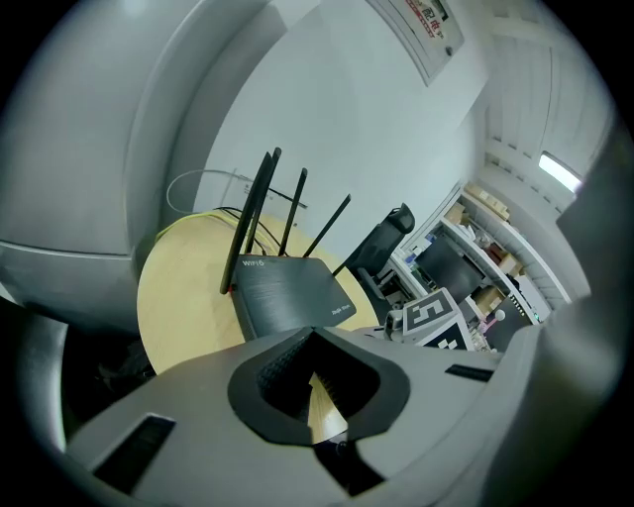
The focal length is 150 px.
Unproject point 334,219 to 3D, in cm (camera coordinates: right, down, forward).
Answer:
(4.7, -7.8, 35.3)

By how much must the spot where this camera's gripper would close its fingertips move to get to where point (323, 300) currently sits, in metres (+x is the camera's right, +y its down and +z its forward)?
(0.010, 0.048, 0.191)

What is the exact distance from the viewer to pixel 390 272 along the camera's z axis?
1.810m

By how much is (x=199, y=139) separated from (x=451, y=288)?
220.9cm

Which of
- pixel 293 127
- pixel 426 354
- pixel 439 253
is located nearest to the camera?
pixel 426 354

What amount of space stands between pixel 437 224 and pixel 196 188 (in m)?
2.412

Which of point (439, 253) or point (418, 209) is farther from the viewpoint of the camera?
point (439, 253)

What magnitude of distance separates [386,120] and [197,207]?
0.826 m

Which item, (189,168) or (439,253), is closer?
(189,168)

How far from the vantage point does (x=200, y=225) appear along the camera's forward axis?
0.963 feet

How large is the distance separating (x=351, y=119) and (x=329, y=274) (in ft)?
1.826

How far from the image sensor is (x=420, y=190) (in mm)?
939

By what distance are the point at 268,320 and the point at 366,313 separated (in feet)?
1.144

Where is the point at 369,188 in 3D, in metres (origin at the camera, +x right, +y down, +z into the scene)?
(0.275, -0.319, 0.701)

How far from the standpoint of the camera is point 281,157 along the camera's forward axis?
0.455m

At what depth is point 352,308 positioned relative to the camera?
13.34 inches

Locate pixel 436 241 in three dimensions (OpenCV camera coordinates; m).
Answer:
(1.419, -0.123, 1.466)

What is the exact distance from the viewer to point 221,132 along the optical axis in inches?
12.91

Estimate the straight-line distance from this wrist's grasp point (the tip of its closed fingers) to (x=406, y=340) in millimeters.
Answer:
89

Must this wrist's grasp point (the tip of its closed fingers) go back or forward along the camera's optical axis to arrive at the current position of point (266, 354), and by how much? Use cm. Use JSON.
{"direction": "back", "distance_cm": 4.3}

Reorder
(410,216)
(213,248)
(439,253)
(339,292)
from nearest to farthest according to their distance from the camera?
(213,248), (339,292), (410,216), (439,253)

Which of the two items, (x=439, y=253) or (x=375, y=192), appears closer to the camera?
(x=375, y=192)

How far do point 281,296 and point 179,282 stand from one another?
0.168 metres

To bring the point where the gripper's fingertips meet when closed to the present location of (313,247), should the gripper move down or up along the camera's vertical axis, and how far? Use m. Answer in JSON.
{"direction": "up", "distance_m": 0.066}

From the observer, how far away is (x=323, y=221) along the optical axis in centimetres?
72.4

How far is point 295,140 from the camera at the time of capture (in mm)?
430

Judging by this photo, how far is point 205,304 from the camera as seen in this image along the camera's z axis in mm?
192
